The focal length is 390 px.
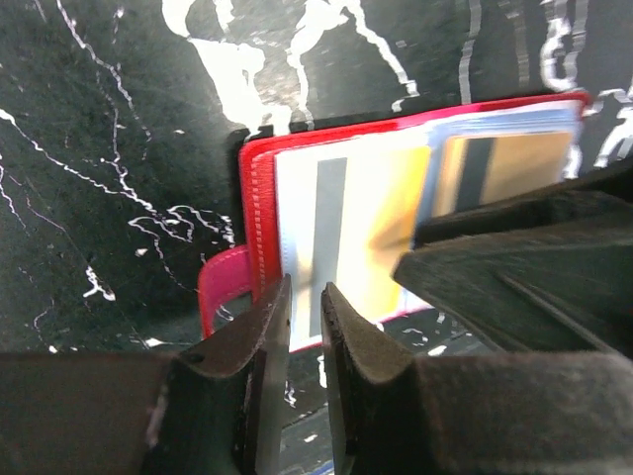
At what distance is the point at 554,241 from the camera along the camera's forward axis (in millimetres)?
114

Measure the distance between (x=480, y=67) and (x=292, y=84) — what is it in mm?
78

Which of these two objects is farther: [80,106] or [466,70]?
[466,70]

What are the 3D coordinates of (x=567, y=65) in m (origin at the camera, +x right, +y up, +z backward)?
(0.112, 0.076, -0.167)

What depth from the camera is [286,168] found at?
0.13 metres

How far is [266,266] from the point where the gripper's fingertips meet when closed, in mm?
17

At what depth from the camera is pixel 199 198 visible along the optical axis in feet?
0.44

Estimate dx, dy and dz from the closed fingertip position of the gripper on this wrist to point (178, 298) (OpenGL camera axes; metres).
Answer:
(-0.049, -0.004, 0.000)

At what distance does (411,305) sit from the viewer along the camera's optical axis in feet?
0.64

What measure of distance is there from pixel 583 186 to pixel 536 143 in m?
0.03

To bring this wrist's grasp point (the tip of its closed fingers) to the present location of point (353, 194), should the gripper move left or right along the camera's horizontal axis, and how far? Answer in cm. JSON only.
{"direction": "right", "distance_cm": 1.8}

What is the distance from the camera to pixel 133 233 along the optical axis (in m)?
0.13

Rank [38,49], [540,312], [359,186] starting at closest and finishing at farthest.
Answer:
1. [38,49]
2. [540,312]
3. [359,186]

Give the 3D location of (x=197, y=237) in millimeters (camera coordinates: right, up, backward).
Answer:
(-41, 1, -140)

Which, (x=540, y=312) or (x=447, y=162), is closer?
(x=540, y=312)

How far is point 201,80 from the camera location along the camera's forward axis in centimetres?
11.5

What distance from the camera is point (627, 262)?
0.11 metres

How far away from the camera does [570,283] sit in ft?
0.38

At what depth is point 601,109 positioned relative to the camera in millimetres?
189

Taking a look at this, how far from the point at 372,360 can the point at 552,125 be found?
0.15 meters

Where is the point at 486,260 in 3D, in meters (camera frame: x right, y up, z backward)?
(0.058, -0.007, -0.127)

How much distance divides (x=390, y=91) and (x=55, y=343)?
152 mm

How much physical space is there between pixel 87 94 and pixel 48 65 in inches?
0.41

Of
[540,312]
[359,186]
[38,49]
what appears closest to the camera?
[38,49]

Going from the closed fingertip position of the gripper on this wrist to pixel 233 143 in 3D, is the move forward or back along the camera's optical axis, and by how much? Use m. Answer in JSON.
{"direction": "back", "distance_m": 0.021}

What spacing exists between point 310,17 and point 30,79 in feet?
0.26

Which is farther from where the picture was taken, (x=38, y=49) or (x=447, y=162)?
(x=447, y=162)
